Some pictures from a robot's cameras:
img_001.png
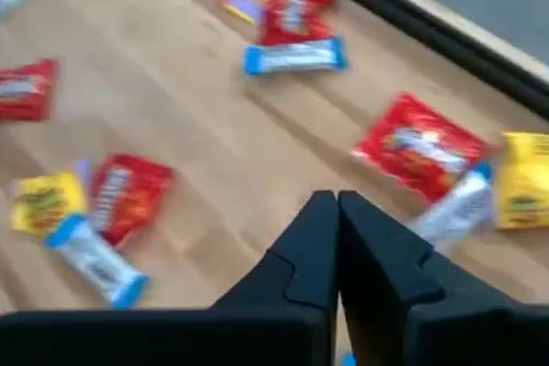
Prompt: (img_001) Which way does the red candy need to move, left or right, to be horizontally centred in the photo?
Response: right

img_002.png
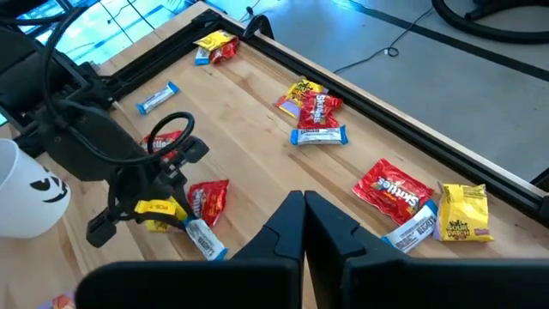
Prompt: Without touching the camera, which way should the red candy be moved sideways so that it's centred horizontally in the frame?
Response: left

